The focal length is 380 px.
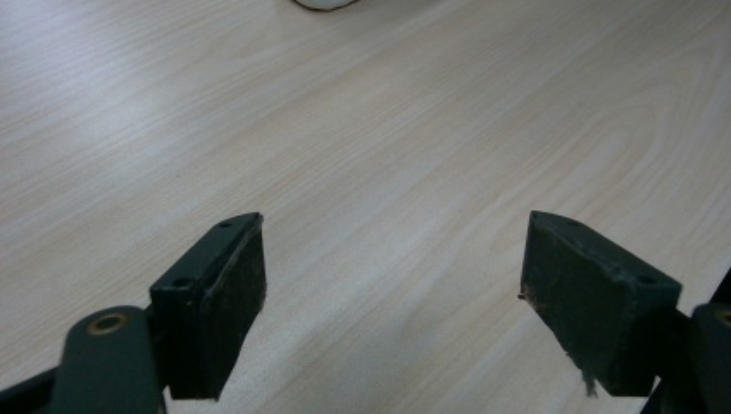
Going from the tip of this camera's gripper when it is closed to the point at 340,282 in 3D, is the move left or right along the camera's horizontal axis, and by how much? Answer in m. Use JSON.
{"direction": "left", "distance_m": 0.019}

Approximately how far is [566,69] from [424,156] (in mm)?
110

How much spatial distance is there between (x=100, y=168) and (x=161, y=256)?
61 mm

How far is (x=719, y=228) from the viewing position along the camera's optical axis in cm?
15.6

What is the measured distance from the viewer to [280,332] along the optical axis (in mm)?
131

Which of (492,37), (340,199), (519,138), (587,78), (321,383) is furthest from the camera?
(492,37)

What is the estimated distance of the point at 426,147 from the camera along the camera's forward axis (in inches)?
7.07

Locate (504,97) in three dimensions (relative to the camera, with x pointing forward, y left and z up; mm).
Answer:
(200, -74, 59)

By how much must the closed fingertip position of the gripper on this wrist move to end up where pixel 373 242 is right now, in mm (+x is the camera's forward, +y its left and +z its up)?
(38, 7, -7)

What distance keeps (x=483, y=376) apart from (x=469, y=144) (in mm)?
105

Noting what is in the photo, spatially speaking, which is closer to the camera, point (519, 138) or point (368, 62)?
point (519, 138)

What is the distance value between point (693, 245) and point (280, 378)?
16.9 centimetres

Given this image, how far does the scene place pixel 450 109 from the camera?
0.637 ft

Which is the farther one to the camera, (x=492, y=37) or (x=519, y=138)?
(x=492, y=37)

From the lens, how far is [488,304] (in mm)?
137

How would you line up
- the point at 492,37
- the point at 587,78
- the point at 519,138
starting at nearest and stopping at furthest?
the point at 519,138 → the point at 587,78 → the point at 492,37

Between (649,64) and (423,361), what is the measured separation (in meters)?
0.219

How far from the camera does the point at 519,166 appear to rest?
17.4 cm

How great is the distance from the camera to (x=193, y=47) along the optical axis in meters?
0.223

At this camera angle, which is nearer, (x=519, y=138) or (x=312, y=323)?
(x=312, y=323)

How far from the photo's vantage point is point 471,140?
0.597 feet

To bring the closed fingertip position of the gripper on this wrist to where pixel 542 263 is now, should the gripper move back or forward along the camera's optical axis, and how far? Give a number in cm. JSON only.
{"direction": "back", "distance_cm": 2.5}

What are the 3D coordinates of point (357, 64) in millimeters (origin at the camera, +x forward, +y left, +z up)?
(214, 5, 82)

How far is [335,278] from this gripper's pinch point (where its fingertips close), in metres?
0.041

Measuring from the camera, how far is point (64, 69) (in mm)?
211

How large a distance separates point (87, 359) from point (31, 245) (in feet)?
0.434

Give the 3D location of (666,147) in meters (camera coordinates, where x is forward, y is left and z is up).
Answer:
(0.181, -0.147, 0.029)
